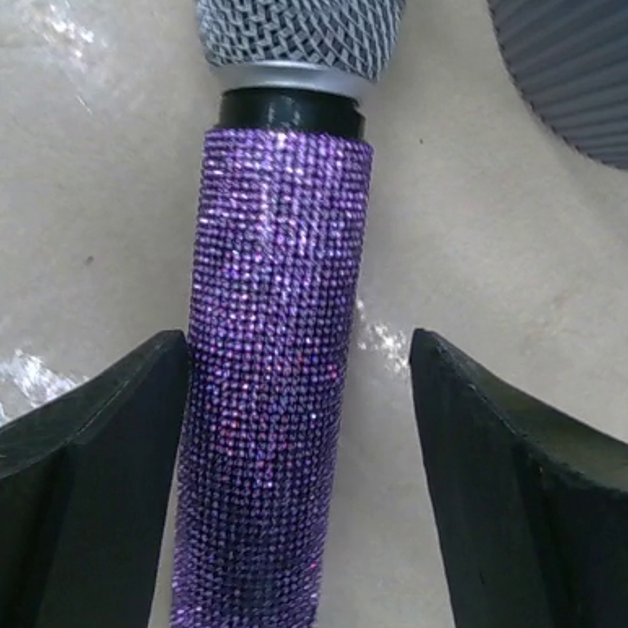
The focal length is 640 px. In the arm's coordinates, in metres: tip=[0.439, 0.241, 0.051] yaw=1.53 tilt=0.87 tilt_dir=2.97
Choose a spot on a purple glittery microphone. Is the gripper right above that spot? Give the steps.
Purple glittery microphone: at (272, 358)
Going straight down, the gripper lands at: (298, 345)
Gap right in the picture ≈ -0.007 m
Gap up in the picture ≈ 0.000 m
Picture right, in the arm's axes = (cos(yaw), sin(yaw)) = (cos(1.53), sin(1.53)) = (0.041, 0.999)
Picture up, in the arm's axes = (-sin(yaw), cos(yaw)) = (-0.999, 0.041)
Move = gap right × picture right + gap up × picture up = -0.007 × (0.041, 0.999) + 0.000 × (-0.999, 0.041) = (0.000, -0.007) m
New position = tip + move = (0.439, 0.241) + (0.000, -0.007) = (0.439, 0.234) m
Length of the move = √(0.000² + (-0.007)²) = 0.007 m
Lined up (within 0.02 m)? 0.007 < 0.02, so yes
